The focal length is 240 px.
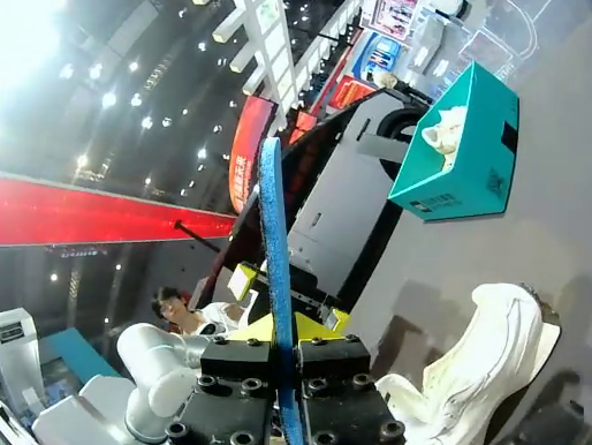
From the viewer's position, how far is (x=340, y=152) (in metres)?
2.66

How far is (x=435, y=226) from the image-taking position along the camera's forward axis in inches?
23.21

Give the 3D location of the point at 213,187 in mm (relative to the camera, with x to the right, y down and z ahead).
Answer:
(-2475, -1070, 7030)

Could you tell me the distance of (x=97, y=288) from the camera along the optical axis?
4.75 meters

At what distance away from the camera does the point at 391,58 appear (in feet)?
18.59

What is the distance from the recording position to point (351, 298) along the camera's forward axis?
2648mm

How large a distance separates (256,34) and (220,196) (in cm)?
507.3

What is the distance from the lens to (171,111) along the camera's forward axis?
4966mm

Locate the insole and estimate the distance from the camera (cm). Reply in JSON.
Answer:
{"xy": [276, 250], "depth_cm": 9.1}

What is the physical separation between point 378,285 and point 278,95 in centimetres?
730.8

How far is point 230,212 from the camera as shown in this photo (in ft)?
24.65

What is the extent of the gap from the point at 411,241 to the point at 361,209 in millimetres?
1970

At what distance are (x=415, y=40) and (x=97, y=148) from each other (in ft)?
26.39

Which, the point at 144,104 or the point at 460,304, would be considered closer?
the point at 460,304

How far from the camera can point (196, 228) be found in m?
6.77

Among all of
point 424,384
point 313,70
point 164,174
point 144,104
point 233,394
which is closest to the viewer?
point 233,394

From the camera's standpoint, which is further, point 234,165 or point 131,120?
point 234,165

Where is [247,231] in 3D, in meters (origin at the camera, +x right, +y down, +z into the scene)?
(-0.574, 0.099, 2.827)
